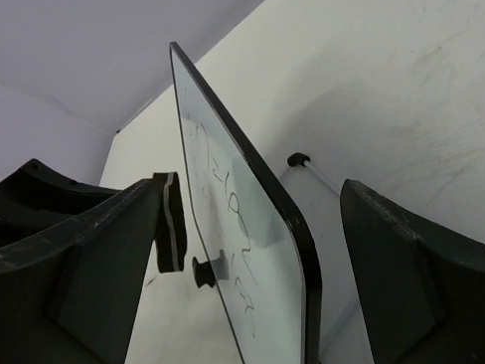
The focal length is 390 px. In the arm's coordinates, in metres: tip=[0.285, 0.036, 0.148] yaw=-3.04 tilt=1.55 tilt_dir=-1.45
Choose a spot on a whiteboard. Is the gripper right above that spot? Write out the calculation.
Whiteboard: at (252, 228)
Spot straight below the gripper: (261, 190)
Offset right in the image ≈ -0.031 m
Offset up in the image ≈ 0.002 m
Image right, in the arm's axes = (cos(yaw), sin(yaw)) = (cos(-3.04), sin(-3.04)) = (-0.995, -0.101)
Image up, in the arm's axes = (-sin(yaw), cos(yaw)) = (0.101, -0.995)
Move = offset right × image right + offset up × image up = -0.031 × (-0.995, -0.101) + 0.002 × (0.101, -0.995) = (0.031, 0.001) m
Goal = tip + move = (0.285, 0.036) + (0.031, 0.001) = (0.316, 0.037) m
Length of the move = √(0.031² + 0.001²) = 0.031 m
Lined up (within 0.02 m)? 0.031 ≥ 0.02, so no
